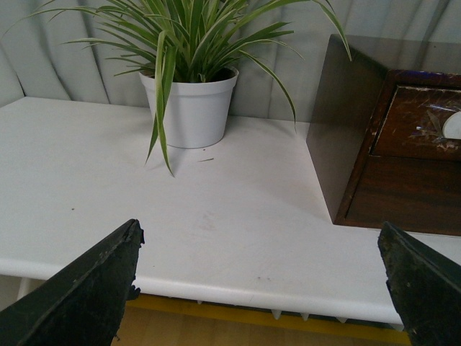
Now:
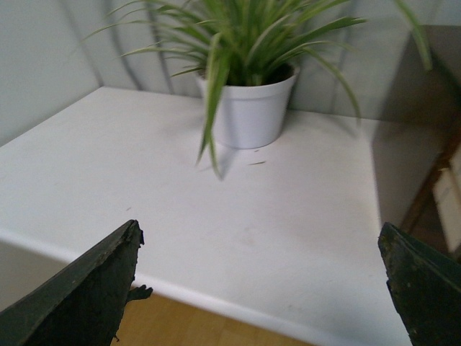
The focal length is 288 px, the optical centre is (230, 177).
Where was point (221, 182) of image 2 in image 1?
[173, 178]
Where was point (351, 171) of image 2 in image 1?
[293, 163]
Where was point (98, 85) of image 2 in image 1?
[20, 94]
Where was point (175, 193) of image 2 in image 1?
[124, 191]
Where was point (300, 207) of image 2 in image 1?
[252, 194]
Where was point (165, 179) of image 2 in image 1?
[111, 178]
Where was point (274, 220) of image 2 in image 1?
[231, 206]
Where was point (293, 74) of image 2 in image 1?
[235, 75]
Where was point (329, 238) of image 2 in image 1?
[284, 217]
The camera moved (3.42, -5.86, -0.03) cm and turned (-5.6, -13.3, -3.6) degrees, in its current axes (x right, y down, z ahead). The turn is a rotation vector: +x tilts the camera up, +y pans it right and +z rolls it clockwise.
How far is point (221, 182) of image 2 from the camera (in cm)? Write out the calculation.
Same point in image 1: (173, 178)
Lens distortion: small
Corrected for the turn = (173, 178) rotated by (5.6, 13.3, 3.6) degrees = (241, 148)
Parallax in y = 148 - 182 = -34 px
Pixels from centre = 148 - 177 = -29 px
Depth = (focal length * move down - pixels from centre * move ahead) / parallax = (288 * (-5.86) - (-29) * (-0.03)) / (-34) = (-1687.68 - 0.87) / (-34) = -1688.55 / (-34) = 49.7 cm
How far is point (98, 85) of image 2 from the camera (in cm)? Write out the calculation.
Same point in image 1: (20, 94)
Lens distortion: small
Corrected for the turn = (20, 94) rotated by (5.6, 13.3, 3.6) degrees = (110, 65)
Parallax in y = 65 - 85 = -20 px
Pixels from centre = 65 - 177 = -112 px
Depth = (focal length * move down - pixels from centre * move ahead) / parallax = (288 * (-5.86) - (-112) * (-0.03)) / (-20) = (-1687.68 - 3.36) / (-20) = -1691.04 / (-20) = 84.6 cm
